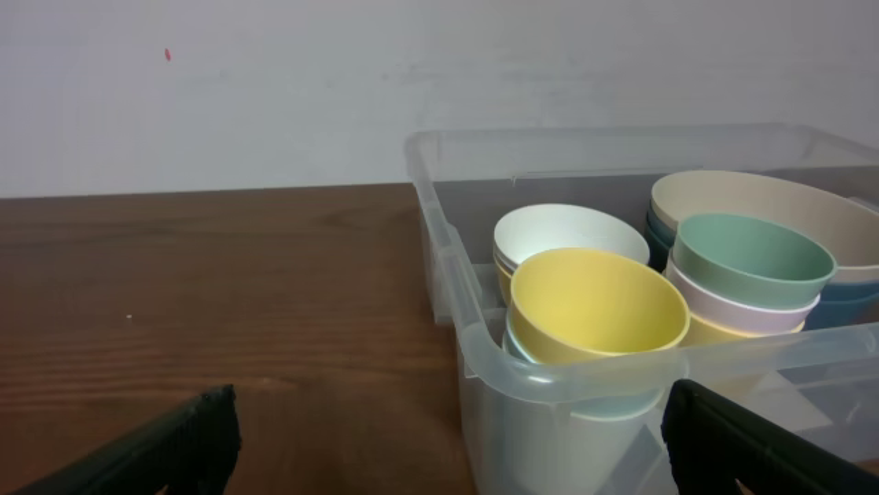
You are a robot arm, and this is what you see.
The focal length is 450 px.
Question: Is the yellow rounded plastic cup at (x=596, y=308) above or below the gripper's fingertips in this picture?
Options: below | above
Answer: above

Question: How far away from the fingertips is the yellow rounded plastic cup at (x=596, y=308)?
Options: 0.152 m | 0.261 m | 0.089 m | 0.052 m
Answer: 0.152 m

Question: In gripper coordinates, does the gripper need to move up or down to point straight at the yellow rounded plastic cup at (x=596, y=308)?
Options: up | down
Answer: down

